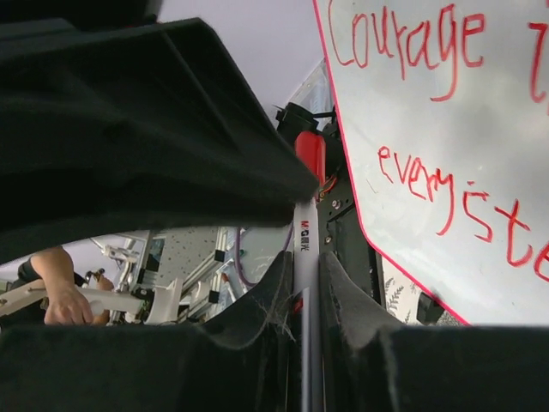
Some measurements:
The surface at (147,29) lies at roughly 12cm from the camera.
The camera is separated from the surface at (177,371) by 3cm.
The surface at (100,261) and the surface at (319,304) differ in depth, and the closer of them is the surface at (319,304).
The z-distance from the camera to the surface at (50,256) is 77cm.
